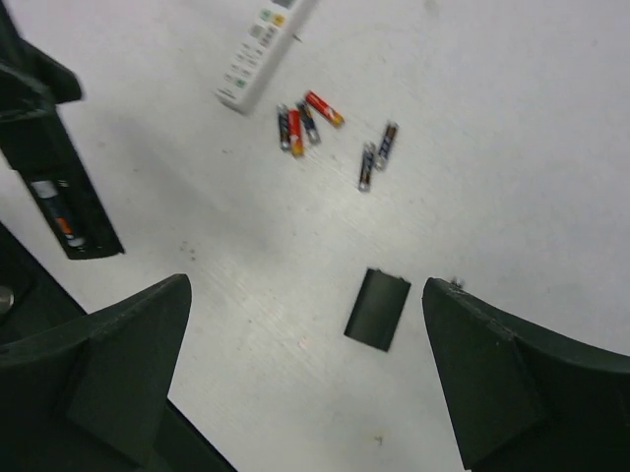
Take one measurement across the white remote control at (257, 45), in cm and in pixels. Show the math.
Actual size ≈ 3.7 cm
Edge pixels: (245, 38), (280, 58)
Size in pixels = √((280 − 245)² + (58 − 38)²) = 40 px
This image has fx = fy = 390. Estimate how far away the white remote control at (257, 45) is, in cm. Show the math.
Distance = focal length × actual size / size in pixels = 390 × 3.7 / 40 = 36.1 cm
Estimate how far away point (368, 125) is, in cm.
35.3
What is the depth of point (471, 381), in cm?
10.4
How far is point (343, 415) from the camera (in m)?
0.33
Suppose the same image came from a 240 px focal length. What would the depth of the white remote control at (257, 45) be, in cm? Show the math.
Distance = focal length × actual size / size in pixels = 240 × 3.7 / 40 = 22.2 cm
